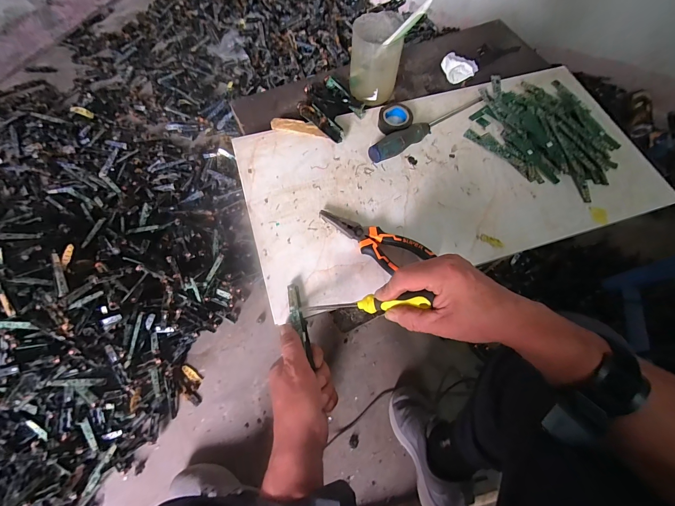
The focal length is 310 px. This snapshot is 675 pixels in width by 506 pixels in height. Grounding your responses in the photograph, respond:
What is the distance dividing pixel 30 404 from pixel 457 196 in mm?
866

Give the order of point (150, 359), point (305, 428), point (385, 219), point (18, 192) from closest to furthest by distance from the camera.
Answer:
point (305, 428), point (385, 219), point (150, 359), point (18, 192)

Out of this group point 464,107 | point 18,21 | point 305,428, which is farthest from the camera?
point 18,21

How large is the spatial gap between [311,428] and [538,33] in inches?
51.35

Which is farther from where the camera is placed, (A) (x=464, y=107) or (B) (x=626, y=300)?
(B) (x=626, y=300)

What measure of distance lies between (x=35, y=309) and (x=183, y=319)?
26.6 centimetres

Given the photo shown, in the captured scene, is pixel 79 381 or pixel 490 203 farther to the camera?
pixel 79 381

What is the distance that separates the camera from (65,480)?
0.62 meters

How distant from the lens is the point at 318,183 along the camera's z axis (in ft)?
1.47

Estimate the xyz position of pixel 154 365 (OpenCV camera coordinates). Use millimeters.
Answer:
(-412, 253, 707)

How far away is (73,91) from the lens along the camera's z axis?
103.0 cm

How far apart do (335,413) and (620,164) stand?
2.296 feet

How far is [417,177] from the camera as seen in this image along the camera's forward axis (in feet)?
1.50

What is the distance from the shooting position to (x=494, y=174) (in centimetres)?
46.6

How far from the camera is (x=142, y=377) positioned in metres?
0.70

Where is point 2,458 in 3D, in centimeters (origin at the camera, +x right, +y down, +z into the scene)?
(-63.8, 39.1, 59.7)

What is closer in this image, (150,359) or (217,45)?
(150,359)

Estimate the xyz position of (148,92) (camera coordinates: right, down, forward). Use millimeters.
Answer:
(-631, -537, 1048)

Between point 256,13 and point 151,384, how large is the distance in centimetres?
127.4

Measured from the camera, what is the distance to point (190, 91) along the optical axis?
41.17 inches

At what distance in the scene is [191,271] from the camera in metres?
0.80

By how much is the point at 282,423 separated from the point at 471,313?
0.643 feet

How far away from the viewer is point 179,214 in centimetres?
86.9
